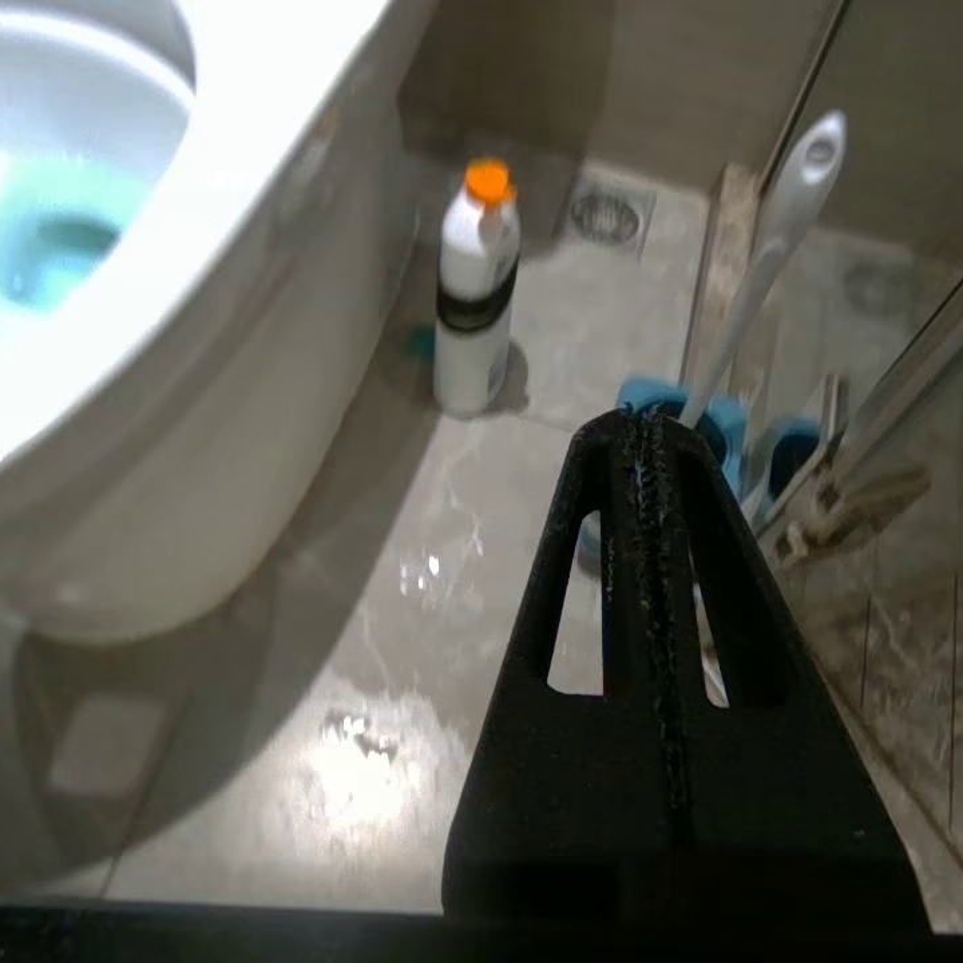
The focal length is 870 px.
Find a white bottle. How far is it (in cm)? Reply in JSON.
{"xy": [480, 222], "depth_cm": 62.8}
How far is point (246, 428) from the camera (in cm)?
63.6
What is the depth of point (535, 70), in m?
0.929
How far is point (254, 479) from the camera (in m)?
0.678
